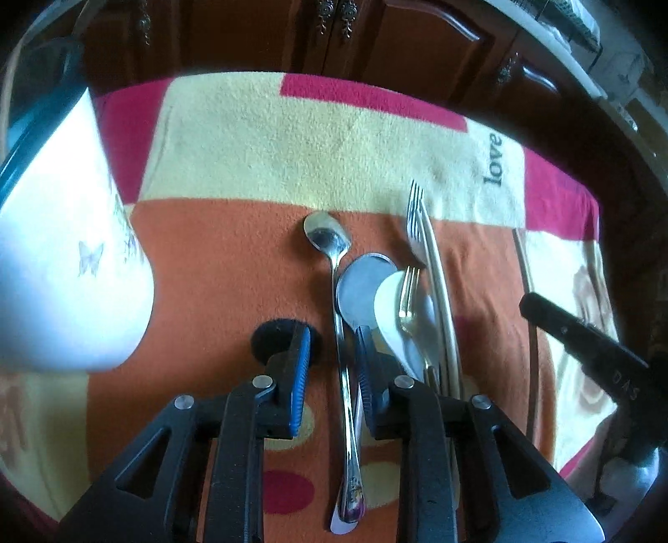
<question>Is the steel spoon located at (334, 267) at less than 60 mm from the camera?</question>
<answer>No.</answer>
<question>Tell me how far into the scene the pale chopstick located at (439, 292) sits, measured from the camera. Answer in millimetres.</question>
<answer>Its depth is about 143 mm.</answer>
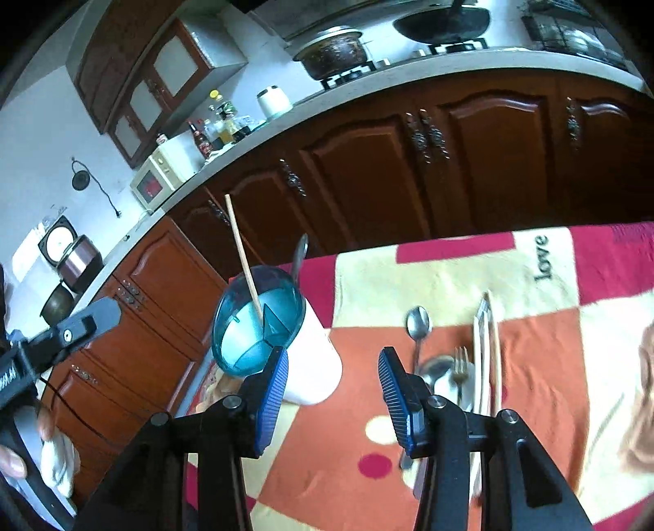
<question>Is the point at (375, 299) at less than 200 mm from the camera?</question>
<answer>No.</answer>
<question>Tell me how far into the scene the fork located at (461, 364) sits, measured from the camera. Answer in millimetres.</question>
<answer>Its depth is about 229 mm.</answer>
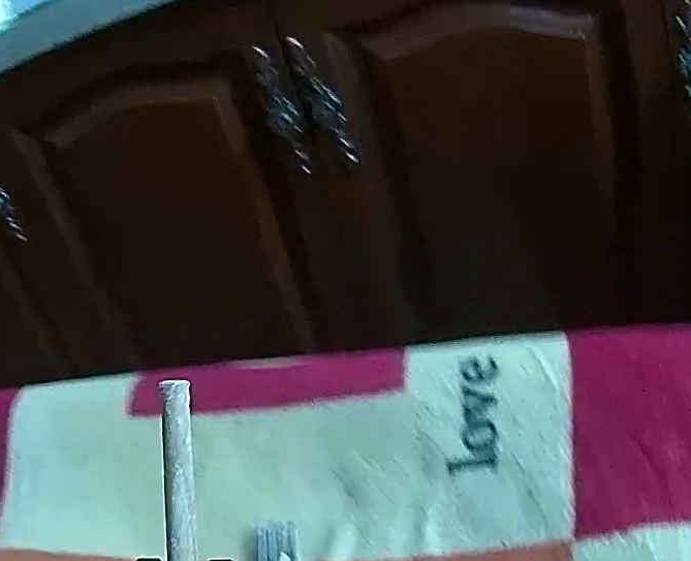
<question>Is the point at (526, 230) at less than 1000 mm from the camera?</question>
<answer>Yes.</answer>
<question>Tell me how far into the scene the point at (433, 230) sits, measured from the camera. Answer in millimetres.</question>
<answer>Its depth is about 721 mm.</answer>
